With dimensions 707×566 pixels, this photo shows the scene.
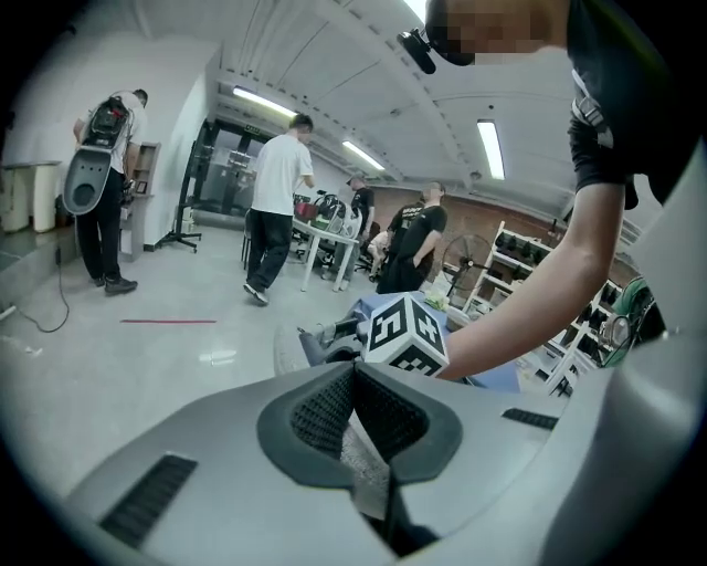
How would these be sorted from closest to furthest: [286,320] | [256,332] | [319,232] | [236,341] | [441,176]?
[236,341] < [256,332] < [286,320] < [319,232] < [441,176]

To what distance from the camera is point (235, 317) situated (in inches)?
46.47

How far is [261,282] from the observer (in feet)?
4.593

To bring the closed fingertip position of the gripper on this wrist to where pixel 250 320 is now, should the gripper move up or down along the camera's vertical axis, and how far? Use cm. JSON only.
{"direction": "down", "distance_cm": 26.2}

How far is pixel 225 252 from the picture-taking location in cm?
228.3

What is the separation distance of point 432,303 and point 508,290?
300.6 centimetres

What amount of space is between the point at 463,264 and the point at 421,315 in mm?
2625

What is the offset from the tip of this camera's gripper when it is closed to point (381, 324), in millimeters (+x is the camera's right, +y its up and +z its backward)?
(25, 2, -87)

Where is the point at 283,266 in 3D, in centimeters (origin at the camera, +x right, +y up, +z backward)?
(-115.0, 24.0, -257.8)

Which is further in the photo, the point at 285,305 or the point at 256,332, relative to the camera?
the point at 285,305

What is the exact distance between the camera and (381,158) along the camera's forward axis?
3.762 metres

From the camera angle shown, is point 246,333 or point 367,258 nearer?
point 246,333

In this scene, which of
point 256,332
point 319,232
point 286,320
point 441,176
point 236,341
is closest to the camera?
point 236,341

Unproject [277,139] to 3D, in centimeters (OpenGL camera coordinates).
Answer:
(-70.0, 130.0, -117.7)

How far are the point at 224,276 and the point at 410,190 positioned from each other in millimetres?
4944

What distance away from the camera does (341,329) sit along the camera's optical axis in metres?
0.490

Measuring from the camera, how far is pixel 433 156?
9.564ft

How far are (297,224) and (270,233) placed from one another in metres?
0.911

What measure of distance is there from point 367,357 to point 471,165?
4.139 m

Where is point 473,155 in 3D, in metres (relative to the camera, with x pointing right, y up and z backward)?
(2.175, 2.320, -2.239)

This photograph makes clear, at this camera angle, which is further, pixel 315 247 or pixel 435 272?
pixel 435 272

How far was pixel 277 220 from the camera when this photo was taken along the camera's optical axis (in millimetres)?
1352

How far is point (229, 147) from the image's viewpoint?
307.9 centimetres

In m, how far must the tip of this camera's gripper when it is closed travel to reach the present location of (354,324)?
0.426

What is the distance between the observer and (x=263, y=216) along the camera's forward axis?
1344 mm

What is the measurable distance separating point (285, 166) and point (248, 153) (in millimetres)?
4073

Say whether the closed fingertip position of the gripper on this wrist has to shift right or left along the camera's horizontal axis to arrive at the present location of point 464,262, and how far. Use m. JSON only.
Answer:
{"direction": "right", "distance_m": 1.643}
